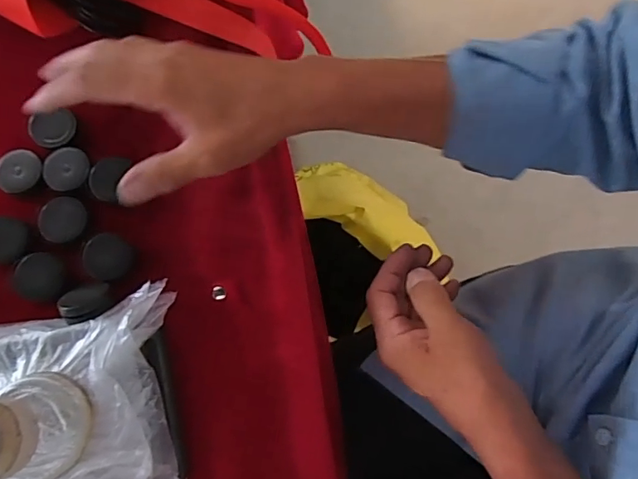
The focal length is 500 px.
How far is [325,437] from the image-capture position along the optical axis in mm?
322

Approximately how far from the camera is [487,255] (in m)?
1.094

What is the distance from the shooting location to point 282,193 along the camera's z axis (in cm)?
35.5

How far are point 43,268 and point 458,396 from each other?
0.280m

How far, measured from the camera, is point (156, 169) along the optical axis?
29.6 centimetres

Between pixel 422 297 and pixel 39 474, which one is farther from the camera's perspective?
pixel 422 297

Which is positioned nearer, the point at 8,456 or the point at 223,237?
the point at 8,456

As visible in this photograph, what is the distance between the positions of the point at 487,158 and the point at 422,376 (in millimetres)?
163

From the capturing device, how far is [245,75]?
0.287m

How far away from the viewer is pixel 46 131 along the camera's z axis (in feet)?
1.131

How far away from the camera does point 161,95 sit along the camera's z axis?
0.280 metres

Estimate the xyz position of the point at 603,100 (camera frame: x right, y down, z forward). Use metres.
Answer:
(0.180, -0.088, 0.319)

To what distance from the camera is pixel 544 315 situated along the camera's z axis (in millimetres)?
441

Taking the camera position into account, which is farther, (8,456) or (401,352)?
(401,352)

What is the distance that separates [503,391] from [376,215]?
429mm

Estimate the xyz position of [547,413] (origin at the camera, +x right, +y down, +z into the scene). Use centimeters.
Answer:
(17.6, 13.4, 38.9)

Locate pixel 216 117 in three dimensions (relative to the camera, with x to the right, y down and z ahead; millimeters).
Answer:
(-59, -70, 283)

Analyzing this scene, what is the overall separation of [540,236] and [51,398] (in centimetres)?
101.0

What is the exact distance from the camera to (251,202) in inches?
13.56

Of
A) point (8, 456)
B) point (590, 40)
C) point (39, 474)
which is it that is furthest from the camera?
point (590, 40)

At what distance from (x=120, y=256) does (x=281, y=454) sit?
167 millimetres

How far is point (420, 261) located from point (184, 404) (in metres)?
0.198

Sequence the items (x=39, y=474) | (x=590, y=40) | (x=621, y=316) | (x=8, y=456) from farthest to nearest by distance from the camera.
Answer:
(x=621, y=316), (x=590, y=40), (x=39, y=474), (x=8, y=456)
